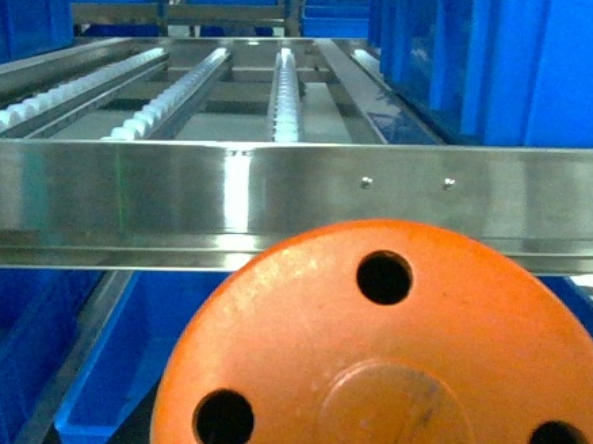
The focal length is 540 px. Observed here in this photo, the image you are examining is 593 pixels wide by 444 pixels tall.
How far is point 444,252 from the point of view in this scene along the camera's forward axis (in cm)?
7.5

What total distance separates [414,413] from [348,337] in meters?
0.012

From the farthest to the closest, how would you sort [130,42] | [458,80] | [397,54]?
[130,42], [397,54], [458,80]

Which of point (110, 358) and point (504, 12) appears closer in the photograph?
point (504, 12)

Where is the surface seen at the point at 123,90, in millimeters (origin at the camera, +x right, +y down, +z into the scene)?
(-288, -221, 897)

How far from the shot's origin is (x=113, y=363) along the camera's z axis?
0.840 m

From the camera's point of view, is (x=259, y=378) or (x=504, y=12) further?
(x=504, y=12)

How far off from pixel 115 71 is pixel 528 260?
0.722 metres

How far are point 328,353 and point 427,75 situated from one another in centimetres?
50.6

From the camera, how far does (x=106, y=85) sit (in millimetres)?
822

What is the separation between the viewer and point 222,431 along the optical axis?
0.071 meters

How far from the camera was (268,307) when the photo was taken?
73mm

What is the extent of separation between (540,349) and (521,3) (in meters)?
0.335

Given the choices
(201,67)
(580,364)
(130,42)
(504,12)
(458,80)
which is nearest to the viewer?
(580,364)

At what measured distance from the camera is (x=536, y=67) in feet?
1.175

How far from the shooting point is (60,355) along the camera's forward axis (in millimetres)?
997

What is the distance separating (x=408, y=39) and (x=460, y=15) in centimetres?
20.3

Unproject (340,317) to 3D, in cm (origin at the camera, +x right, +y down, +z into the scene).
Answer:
(0.6, 1.3, 7.2)

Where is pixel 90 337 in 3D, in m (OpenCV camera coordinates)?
(-0.408, 0.229, 1.065)

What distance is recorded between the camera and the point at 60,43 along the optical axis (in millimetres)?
1103

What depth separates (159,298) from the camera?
3.385ft

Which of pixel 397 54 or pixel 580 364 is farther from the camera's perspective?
pixel 397 54

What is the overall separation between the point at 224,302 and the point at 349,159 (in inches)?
11.77
